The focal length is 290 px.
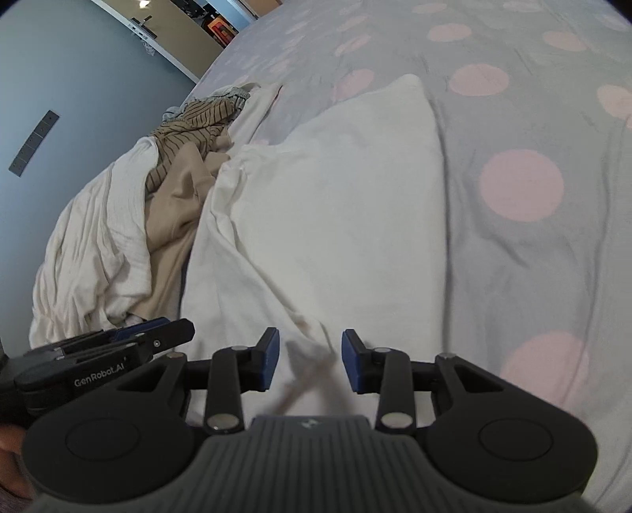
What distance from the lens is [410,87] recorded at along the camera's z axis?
0.758 feet

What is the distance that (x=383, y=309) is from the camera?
0.18 meters

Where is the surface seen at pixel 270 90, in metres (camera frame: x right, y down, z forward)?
(-0.073, -0.310, 0.451)

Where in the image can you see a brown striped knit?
(198,122)

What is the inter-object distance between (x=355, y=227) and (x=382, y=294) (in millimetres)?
59

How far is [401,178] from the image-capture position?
211mm

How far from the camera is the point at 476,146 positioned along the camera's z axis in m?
0.21

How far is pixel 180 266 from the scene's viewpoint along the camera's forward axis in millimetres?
337

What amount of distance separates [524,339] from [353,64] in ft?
1.41

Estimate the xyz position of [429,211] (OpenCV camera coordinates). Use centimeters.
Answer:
(8.1, -3.8, 19.0)

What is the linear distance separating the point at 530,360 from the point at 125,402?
0.20m

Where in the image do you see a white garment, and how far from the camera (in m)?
(328, 221), 0.238 m

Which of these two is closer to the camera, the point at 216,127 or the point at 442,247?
the point at 442,247

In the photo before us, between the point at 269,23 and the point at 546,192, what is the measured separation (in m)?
1.23

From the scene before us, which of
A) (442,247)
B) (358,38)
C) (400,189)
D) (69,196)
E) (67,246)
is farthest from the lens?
(69,196)

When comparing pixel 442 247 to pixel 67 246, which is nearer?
pixel 442 247

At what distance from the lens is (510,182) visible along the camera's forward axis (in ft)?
0.60

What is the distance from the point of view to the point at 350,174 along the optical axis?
0.24 m

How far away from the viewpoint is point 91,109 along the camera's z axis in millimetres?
1179
